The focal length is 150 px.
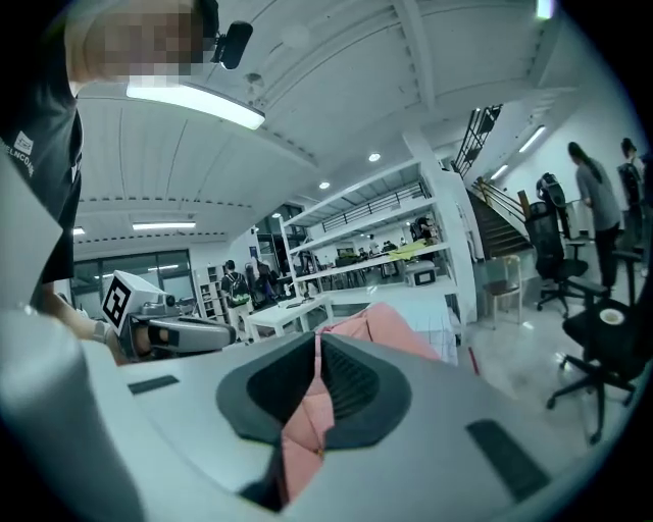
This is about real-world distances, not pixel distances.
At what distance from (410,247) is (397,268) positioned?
3075 mm

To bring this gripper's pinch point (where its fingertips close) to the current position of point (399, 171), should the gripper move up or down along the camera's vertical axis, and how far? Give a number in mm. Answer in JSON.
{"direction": "up", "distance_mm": 935}

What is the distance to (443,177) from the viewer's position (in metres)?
1.336

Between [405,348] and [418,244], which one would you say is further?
[418,244]

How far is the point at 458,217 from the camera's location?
129.4 centimetres

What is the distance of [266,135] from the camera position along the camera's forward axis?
57.77 inches

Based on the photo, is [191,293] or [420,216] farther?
[191,293]

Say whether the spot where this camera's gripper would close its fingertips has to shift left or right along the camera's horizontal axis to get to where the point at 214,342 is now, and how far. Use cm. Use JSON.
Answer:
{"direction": "left", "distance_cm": 12.0}

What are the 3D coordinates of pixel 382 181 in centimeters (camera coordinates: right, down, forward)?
(68.2, -84.3, 148.9)

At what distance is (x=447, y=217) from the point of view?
135.2 centimetres

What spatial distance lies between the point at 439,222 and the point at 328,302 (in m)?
1.591

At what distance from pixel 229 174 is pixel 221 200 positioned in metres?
0.802

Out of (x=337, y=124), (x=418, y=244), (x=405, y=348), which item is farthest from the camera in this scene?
(x=337, y=124)

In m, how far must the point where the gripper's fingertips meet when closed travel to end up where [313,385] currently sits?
0.516

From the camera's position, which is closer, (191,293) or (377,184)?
(377,184)

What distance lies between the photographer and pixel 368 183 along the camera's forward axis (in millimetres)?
1469

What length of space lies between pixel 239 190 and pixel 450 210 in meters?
3.247

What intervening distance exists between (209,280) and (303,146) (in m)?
3.813

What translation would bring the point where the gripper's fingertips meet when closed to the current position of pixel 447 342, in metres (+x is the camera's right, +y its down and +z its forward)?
(0.632, 0.348, 0.459)

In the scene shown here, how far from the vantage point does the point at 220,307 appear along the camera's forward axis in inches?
138.71

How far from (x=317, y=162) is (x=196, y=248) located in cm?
400.2

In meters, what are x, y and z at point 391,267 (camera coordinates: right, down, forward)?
(2.073, 0.224, 4.162)

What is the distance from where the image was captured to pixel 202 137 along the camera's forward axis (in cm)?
120.9

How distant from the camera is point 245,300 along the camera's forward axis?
287.2 cm

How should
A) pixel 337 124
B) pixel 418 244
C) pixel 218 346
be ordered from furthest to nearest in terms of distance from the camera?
pixel 337 124
pixel 418 244
pixel 218 346

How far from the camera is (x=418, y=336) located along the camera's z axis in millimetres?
491

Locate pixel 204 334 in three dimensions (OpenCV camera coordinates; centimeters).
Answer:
(-13.6, 8.9, 14.7)
